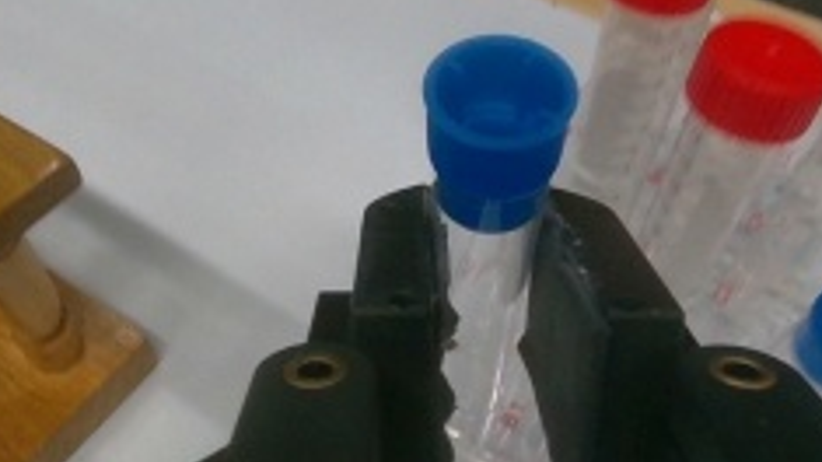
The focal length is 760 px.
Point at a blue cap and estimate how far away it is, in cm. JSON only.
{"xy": [498, 82], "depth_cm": 7.1}
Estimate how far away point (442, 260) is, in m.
0.085
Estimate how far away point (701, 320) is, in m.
0.156
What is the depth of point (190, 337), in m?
0.227
